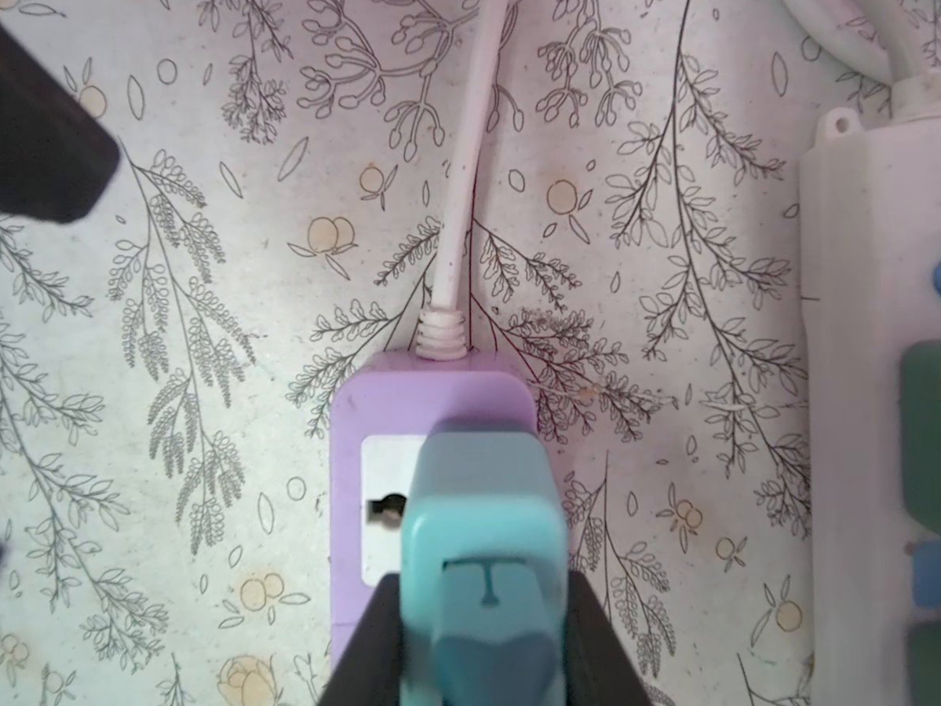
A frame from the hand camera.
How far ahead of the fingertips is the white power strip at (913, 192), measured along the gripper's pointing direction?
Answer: 6.2 cm
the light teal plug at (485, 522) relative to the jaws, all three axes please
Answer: Left: 0.0 cm, up: 2.6 cm, back: 0.5 cm
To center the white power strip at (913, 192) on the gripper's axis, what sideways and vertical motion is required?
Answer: Right: 10.1 cm, up: 5.5 cm
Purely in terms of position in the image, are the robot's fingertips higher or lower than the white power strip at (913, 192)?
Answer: Lower
